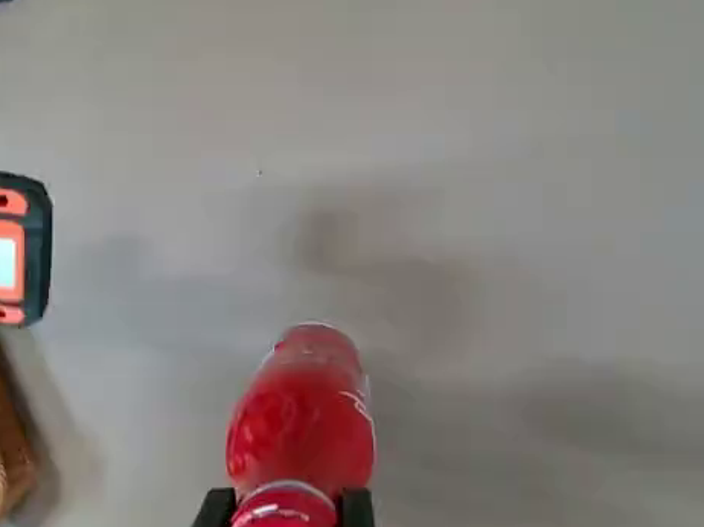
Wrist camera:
* **the Coca-Cola bottle at pixel column 300, row 433 camera distance:** 0.167 m
* **estimated depth of pixel column 41, row 163:** 0.740 m
* **distance from camera to pixel column 265, row 335:** 0.528 m
* **range to pixel column 121, row 483:** 0.621 m
